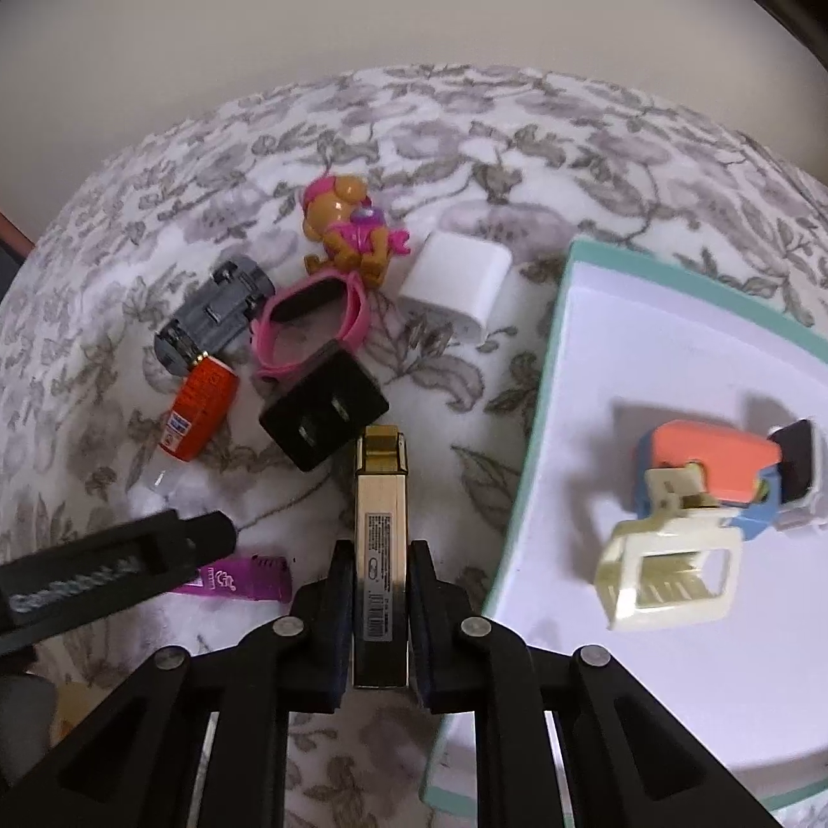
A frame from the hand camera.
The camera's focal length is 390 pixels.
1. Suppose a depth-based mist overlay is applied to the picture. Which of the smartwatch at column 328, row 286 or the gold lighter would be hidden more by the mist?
the smartwatch
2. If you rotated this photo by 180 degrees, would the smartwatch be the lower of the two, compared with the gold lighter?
yes
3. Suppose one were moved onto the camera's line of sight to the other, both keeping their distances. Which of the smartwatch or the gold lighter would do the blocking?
the gold lighter
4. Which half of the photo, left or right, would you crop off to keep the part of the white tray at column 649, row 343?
left
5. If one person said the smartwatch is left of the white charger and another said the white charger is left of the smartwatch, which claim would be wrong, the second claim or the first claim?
the second claim
